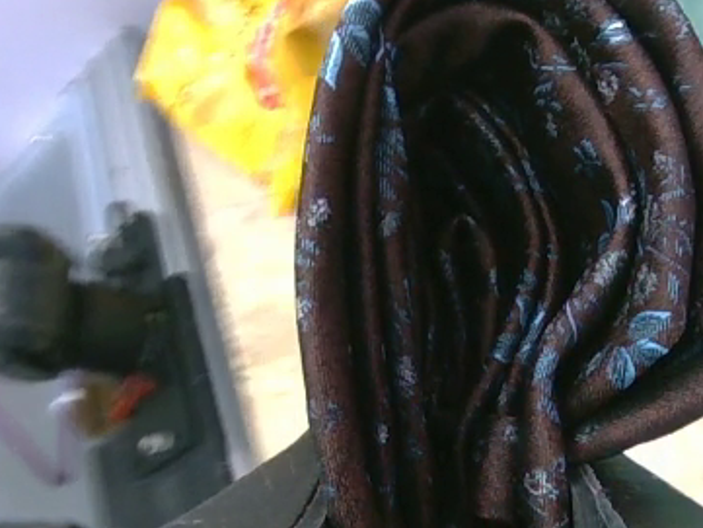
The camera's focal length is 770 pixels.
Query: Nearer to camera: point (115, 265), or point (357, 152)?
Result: point (357, 152)
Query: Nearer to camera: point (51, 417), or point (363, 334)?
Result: point (363, 334)
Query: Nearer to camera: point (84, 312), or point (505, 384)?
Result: point (505, 384)
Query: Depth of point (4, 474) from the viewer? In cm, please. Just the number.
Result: 67.0
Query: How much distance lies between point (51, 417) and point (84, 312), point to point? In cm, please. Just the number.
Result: 17.0
